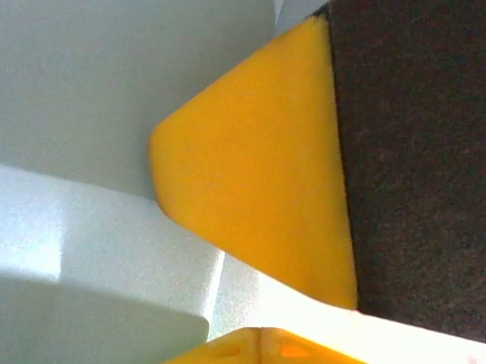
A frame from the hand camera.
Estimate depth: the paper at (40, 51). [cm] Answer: About 6.6 centimeters from the camera.
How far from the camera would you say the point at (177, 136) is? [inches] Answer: It's about 2.7 inches away.
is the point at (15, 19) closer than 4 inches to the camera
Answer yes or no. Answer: yes
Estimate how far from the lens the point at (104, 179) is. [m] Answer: Maybe 0.074 meters.
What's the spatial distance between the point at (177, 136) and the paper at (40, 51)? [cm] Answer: I get 2.4 centimeters.
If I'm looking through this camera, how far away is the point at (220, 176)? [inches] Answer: Somewhere near 2.5 inches.
